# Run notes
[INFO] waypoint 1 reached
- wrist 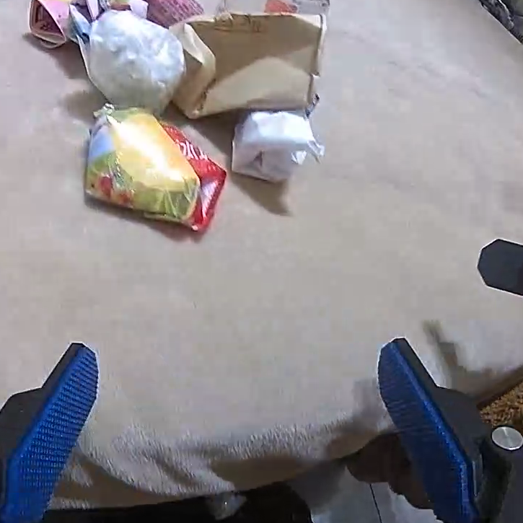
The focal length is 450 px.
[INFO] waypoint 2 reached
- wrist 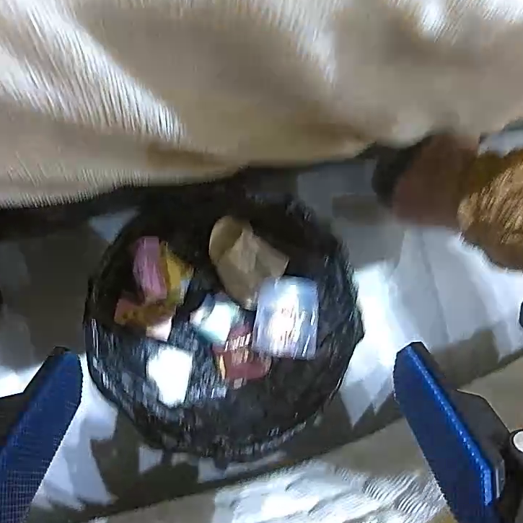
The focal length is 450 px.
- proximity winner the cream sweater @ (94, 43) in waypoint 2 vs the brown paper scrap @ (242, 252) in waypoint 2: the cream sweater
